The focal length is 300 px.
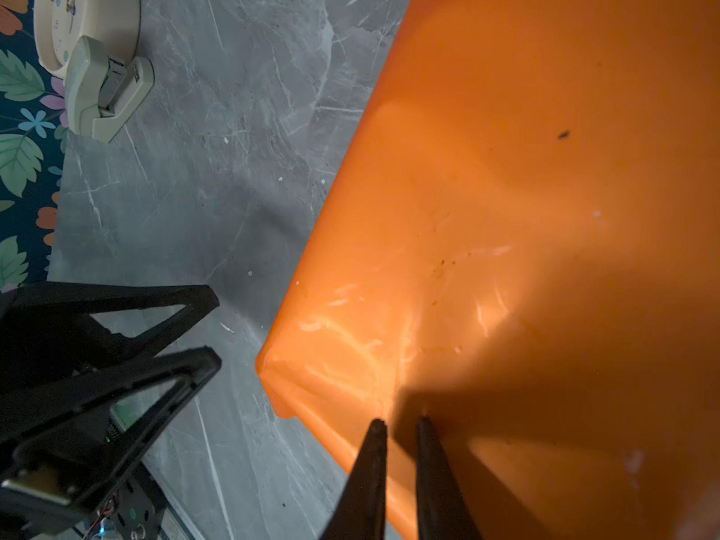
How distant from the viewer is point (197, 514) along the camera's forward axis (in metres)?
0.300

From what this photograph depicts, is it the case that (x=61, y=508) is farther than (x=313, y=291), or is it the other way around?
(x=61, y=508)

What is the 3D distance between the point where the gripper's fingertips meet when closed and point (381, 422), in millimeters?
9

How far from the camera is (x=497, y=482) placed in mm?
77

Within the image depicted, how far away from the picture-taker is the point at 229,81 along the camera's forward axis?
0.849ft

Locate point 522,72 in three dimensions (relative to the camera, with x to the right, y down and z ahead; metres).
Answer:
(0.041, -0.046, 0.070)

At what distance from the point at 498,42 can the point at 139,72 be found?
1.207ft

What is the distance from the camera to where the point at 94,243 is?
398 mm

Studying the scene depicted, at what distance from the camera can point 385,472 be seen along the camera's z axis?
0.270ft

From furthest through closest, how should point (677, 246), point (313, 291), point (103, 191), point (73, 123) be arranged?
point (103, 191) > point (73, 123) > point (313, 291) > point (677, 246)

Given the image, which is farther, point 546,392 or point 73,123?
point 73,123

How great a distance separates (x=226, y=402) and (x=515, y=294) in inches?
10.59

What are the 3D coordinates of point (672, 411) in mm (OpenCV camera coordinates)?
(70, 30, 61)

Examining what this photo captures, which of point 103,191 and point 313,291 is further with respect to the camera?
point 103,191

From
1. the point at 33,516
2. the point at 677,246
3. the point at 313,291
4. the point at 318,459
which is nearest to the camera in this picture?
the point at 677,246

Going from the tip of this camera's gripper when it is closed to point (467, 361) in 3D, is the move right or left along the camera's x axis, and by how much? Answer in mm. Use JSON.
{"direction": "right", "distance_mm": 18}

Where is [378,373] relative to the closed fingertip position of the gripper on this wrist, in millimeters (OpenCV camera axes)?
(-5, -18, 1)

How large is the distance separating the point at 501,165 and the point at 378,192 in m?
0.036

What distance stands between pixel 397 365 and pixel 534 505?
48 mm

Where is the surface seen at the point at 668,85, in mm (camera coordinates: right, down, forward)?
(66, -37, 57)

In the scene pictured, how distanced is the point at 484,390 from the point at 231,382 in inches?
9.60

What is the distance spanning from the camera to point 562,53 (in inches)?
2.60

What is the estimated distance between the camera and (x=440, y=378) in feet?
0.273

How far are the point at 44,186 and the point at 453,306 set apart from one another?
0.656 metres

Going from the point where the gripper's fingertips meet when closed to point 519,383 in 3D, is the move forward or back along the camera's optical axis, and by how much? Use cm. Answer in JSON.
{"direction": "back", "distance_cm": 2.2}

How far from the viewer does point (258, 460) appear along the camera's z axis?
0.254 metres

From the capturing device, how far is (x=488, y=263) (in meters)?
0.078
